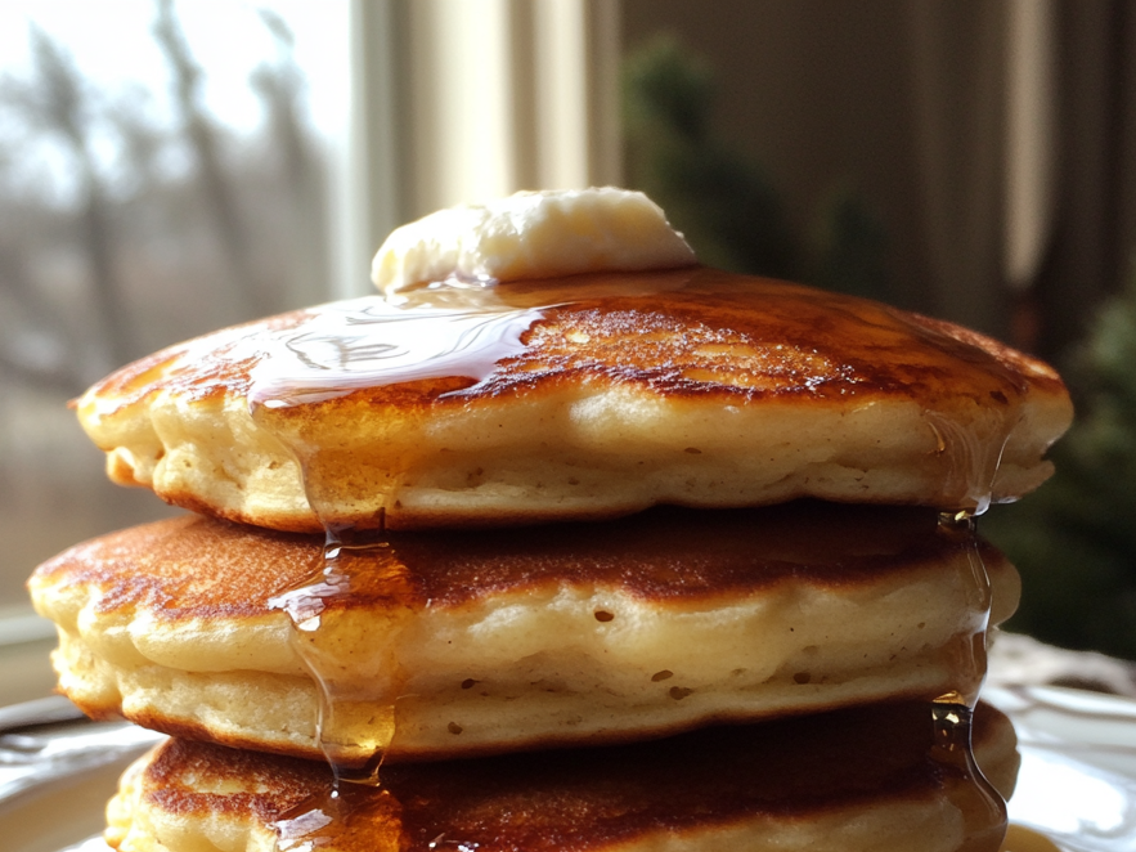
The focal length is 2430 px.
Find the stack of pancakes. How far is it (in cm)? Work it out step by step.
Location: (560, 655)
Endpoints: (62, 678), (1011, 608)
Size in pixels = √((1011 − 62)² + (678 − 608)²) = 952 px
True size ≈ 10.5 cm
Distance = focal length × true size ÷ size in pixels = 2430 × 10.5 ÷ 952 = 26.8 cm
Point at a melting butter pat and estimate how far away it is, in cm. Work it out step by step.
Location: (531, 240)
Endpoints: (376, 256), (670, 227)
Size in pixels = √((670 − 376)² + (256 − 227)²) = 295 px
True size ≈ 3.7 cm
Distance = focal length × true size ÷ size in pixels = 2430 × 3.7 ÷ 295 = 30.5 cm
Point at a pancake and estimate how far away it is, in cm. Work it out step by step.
Location: (575, 402)
Endpoints: (85, 418), (1065, 394)
Size in pixels = √((1065 − 85)² + (418 − 394)²) = 980 px
True size ≈ 10.8 cm
Distance = focal length × true size ÷ size in pixels = 2430 × 10.8 ÷ 980 = 26.8 cm
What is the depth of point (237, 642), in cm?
27.0
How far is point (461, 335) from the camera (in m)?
0.274
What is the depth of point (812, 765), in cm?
27.6
